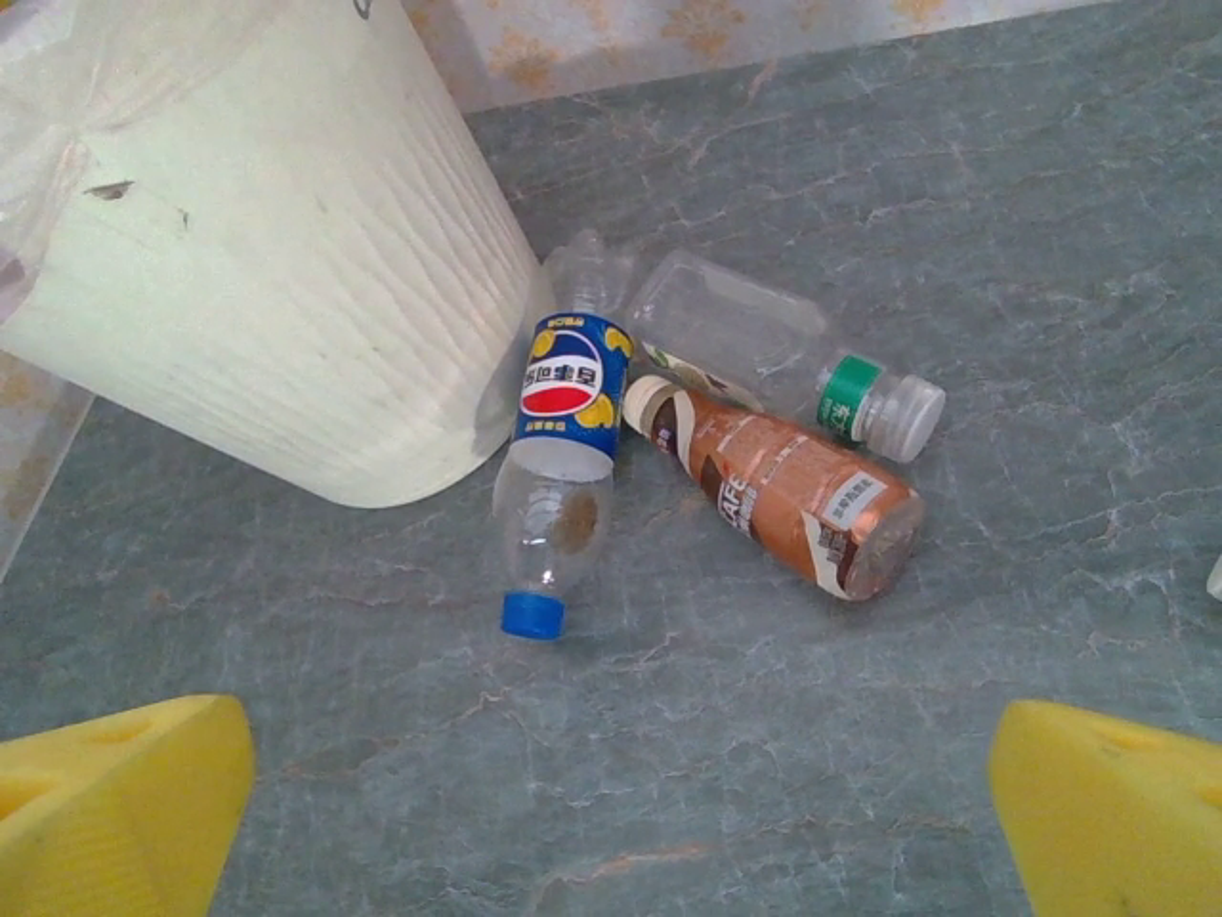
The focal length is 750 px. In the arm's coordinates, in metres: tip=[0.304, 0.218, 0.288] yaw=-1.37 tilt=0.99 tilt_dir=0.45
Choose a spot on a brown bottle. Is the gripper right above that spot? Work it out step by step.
Brown bottle: at (837, 516)
Spot straight below the gripper: (846, 815)
Offset right in the picture ≈ 0.017 m
Offset up in the picture ≈ 0.110 m
Picture right, in the arm's axes = (cos(yaw), sin(yaw)) = (cos(-1.37), sin(-1.37)) = (0.199, -0.980)
Picture up, in the arm's axes = (-sin(yaw), cos(yaw)) = (0.980, 0.199)
Move = offset right · picture right + offset up · picture up = 0.017 · (0.199, -0.980) + 0.110 · (0.980, 0.199) = (0.111, 0.005) m
Goal = tip + move = (0.304, 0.218) + (0.111, 0.005) = (0.415, 0.223) m
Length of the move = √(0.111² + 0.005²) = 0.111 m
Lined up (within 0.02 m)? 0.111 ≥ 0.02, so no
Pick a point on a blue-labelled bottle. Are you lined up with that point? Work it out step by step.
Blue-labelled bottle: at (554, 482)
Spot straight below the gripper: (846, 815)
Offset right in the picture ≈ -0.119 m
Offset up in the picture ≈ 0.154 m
Picture right, in the arm's axes = (cos(yaw), sin(yaw)) = (cos(-1.37), sin(-1.37)) = (0.199, -0.980)
Picture up, in the arm's axes = (-sin(yaw), cos(yaw)) = (0.980, 0.199)
Move = offset right · picture right + offset up · picture up = -0.119 · (0.199, -0.980) + 0.154 · (0.980, 0.199) = (0.127, 0.147) m
Goal = tip + move = (0.304, 0.218) + (0.127, 0.147) = (0.431, 0.365) m
Length of the move = √(0.127² + 0.147²) = 0.194 m
Lined up (within 0.02 m)? 0.194 ≥ 0.02, so no
